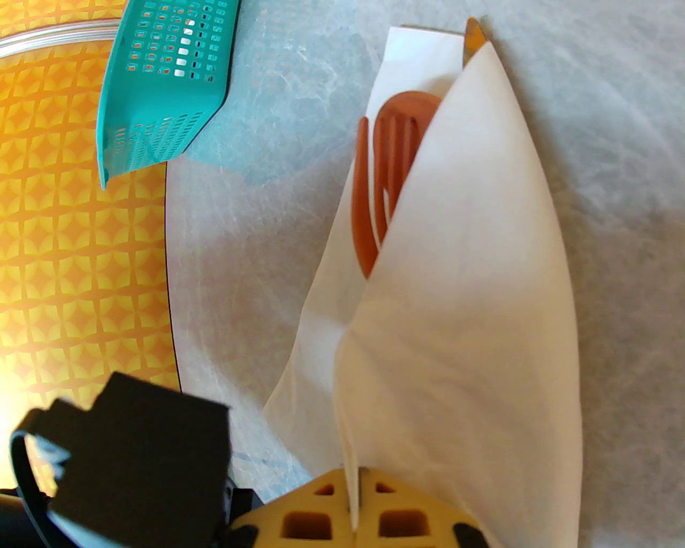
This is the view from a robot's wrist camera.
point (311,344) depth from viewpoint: 6.6 inches
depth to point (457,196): 3.3 inches
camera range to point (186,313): 16.2 inches
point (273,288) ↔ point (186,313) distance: 10.5 inches
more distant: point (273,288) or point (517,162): Point (273,288)
